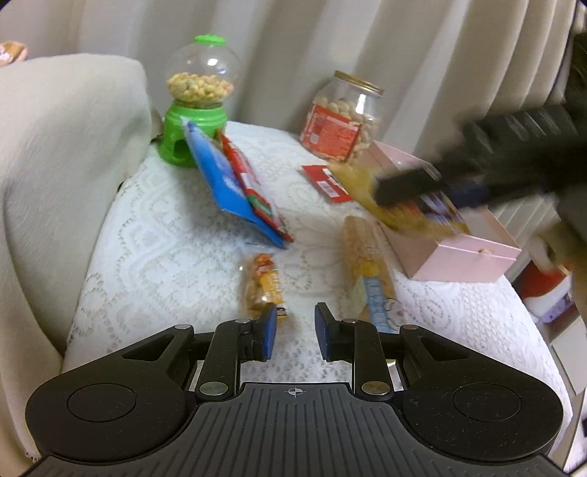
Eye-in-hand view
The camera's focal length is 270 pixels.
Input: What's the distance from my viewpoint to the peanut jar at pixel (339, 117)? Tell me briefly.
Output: About 37.3 cm from the camera.
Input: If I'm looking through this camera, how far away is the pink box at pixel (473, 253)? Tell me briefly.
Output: 25.4 cm, roughly.
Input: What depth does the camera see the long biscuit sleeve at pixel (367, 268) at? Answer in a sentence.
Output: The long biscuit sleeve at pixel (367, 268) sits about 20.5 cm away.
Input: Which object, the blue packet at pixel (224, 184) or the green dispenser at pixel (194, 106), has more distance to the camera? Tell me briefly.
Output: Probably the green dispenser.
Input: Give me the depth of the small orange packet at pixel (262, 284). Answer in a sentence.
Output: I'd estimate 17.9 cm.
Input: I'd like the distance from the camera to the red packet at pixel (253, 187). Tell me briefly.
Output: About 22.8 cm.
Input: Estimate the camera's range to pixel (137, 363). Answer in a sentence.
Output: I'd say 6.4 cm.
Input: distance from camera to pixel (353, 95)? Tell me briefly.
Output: Maybe 37.3 cm.
